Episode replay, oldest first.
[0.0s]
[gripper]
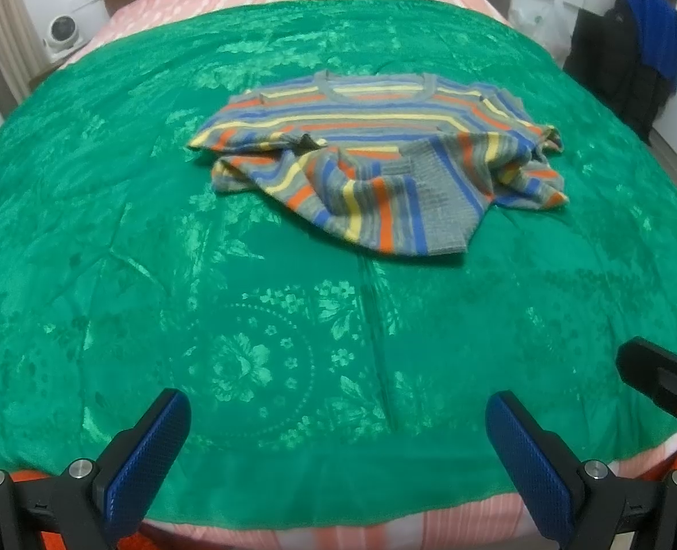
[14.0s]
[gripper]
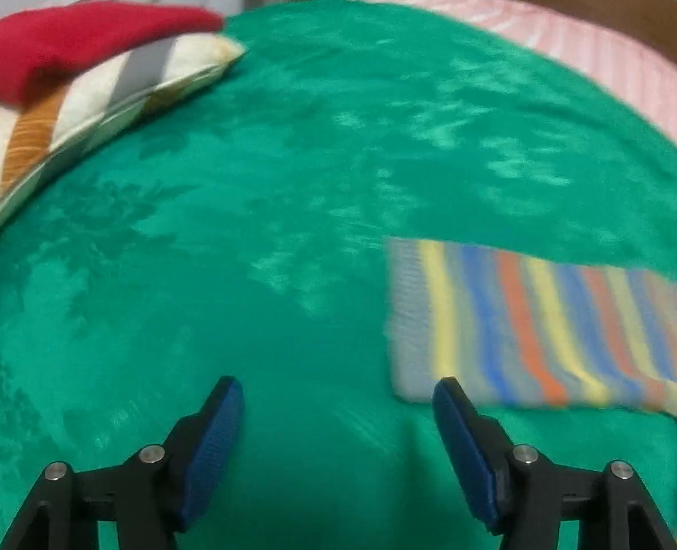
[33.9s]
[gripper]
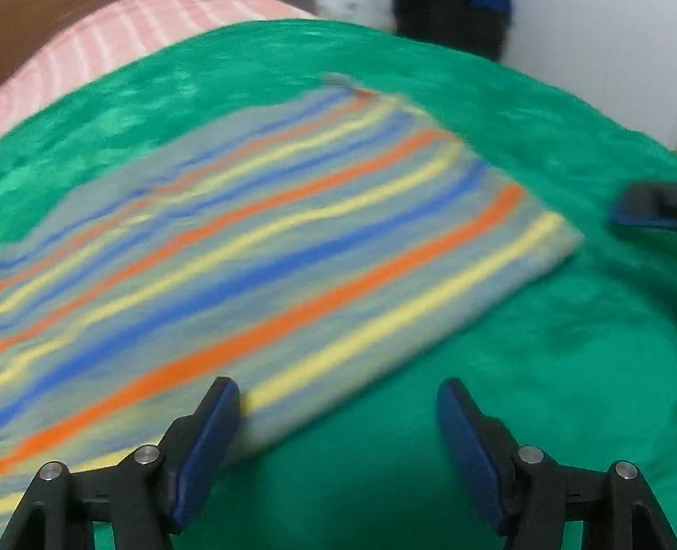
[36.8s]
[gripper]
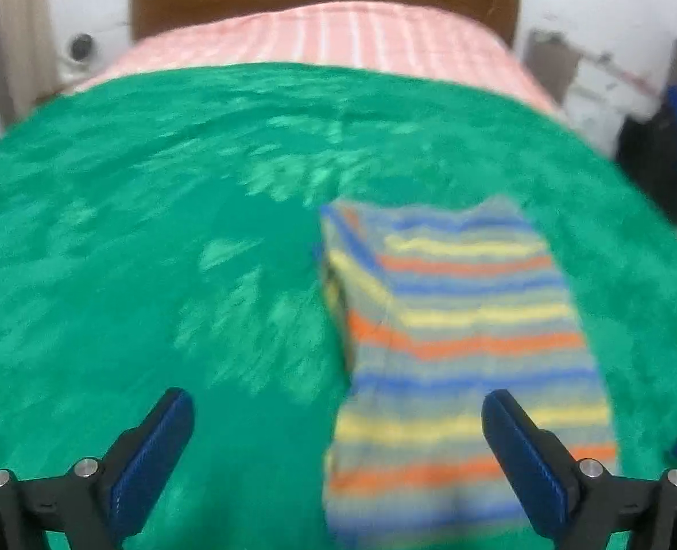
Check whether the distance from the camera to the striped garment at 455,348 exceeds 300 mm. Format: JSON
{"result": false}
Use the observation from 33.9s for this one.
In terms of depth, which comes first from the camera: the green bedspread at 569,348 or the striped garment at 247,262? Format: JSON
{"result": "green bedspread"}
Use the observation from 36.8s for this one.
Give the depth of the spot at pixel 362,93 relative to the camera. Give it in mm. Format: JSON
{"result_mm": 630}
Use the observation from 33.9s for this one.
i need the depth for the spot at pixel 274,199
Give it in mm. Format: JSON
{"result_mm": 210}
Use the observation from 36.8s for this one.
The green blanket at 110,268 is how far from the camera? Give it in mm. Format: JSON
{"result_mm": 244}
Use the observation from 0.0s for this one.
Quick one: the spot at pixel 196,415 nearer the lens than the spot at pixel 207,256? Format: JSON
{"result": true}
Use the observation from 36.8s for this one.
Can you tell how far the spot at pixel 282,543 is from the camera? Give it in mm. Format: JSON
{"result_mm": 129}
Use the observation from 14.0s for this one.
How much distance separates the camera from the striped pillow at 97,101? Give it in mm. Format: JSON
{"result_mm": 212}
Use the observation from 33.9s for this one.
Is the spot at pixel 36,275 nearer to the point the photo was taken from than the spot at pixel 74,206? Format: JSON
{"result": true}
